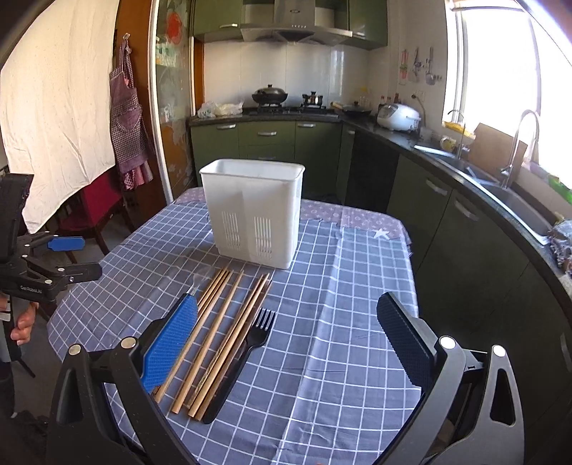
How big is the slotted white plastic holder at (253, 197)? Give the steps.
Physical size: about 16.1 cm
Edge pixels: (243, 259), (253, 160)
Size in pixels = sqrt((253 - 243)^2 + (259 - 160)^2) = 100 px
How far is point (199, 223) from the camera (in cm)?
46.2
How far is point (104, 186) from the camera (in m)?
1.027
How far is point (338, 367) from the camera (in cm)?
22.1
